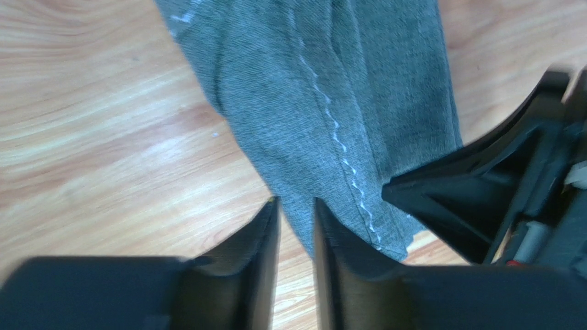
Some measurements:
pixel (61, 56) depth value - 168mm
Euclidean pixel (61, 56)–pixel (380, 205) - 243mm
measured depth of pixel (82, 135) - 186mm
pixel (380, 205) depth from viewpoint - 255mm
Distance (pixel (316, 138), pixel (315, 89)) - 36mm
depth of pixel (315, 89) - 204mm
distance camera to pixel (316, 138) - 219mm
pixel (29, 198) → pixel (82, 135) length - 57mm
